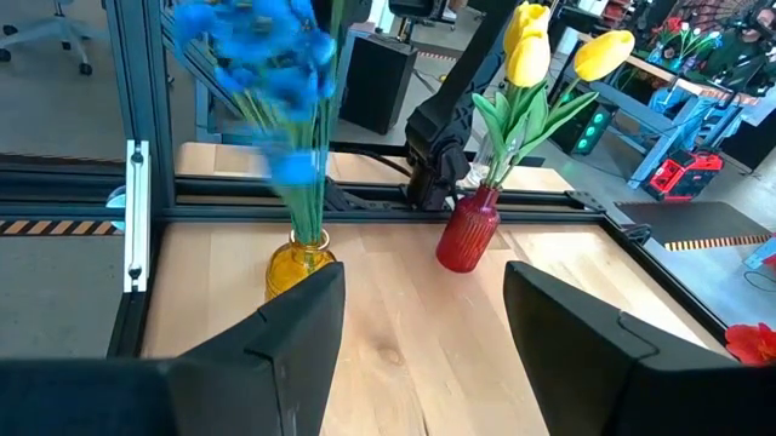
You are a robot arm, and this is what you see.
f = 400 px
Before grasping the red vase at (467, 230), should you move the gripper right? yes
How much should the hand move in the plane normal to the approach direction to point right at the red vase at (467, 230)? 3.6 inches right, 5.4 inches down
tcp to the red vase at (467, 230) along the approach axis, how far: 14.4 inches
